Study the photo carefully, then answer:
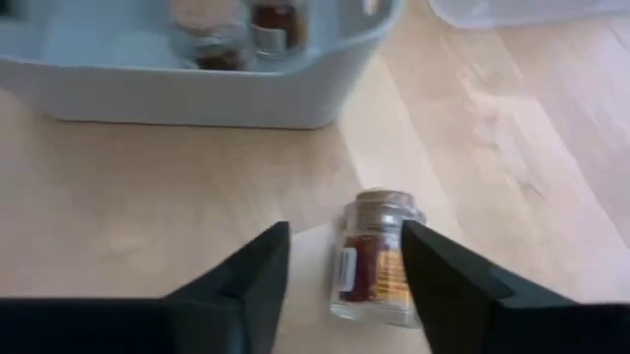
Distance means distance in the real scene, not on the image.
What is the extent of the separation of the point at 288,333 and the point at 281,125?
4.30 inches

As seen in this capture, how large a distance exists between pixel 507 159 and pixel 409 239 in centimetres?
14.0

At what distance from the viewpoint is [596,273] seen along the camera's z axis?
0.18 meters

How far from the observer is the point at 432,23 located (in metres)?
0.23

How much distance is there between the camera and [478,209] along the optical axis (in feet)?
0.61

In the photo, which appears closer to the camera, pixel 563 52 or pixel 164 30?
pixel 164 30

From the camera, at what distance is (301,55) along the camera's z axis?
0.666 feet

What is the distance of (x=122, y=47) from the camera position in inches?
7.74

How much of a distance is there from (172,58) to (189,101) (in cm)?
6.7

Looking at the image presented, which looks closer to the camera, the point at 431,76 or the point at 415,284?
the point at 415,284

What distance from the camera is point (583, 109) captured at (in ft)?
0.72

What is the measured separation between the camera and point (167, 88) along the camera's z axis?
13.9cm

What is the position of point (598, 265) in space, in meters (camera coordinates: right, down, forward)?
(0.161, 0.050, 0.181)

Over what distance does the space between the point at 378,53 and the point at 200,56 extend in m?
0.12

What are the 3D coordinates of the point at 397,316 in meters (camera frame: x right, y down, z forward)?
(0.031, 0.054, 0.125)

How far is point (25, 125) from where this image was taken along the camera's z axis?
17.4 centimetres

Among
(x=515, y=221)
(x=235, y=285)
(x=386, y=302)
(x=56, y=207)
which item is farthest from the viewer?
(x=515, y=221)
